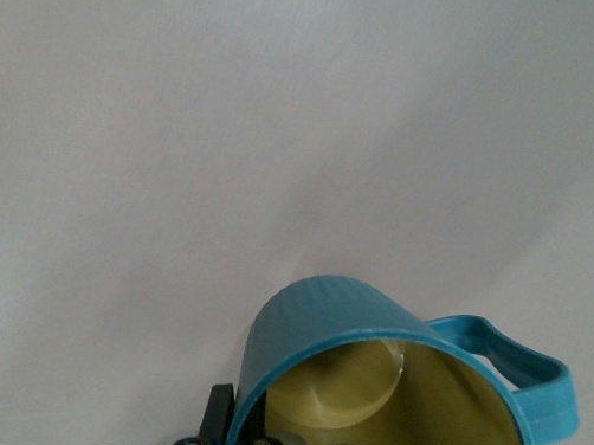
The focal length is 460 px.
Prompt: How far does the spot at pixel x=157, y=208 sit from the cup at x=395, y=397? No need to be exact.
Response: 149 millimeters.

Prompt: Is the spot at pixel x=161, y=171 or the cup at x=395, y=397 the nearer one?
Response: The cup at x=395, y=397.

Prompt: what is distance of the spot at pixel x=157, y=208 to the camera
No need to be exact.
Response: 240 millimeters.

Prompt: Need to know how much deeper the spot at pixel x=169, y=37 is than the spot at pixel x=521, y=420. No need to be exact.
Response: 105 millimeters.

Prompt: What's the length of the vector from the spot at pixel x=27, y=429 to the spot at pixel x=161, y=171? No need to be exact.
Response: 177 millimeters.

